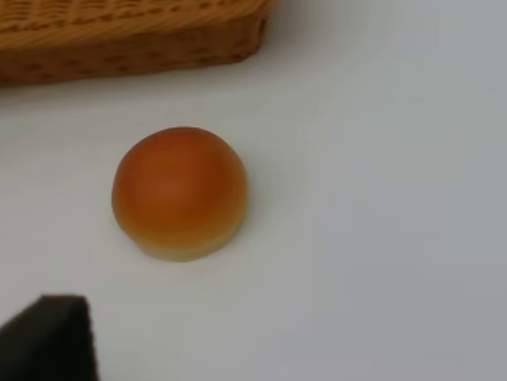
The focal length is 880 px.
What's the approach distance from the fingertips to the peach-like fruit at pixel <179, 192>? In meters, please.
Approximately 0.276 m
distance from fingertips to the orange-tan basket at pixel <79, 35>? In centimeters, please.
Approximately 39.7 cm
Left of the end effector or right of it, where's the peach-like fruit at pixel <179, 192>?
Left
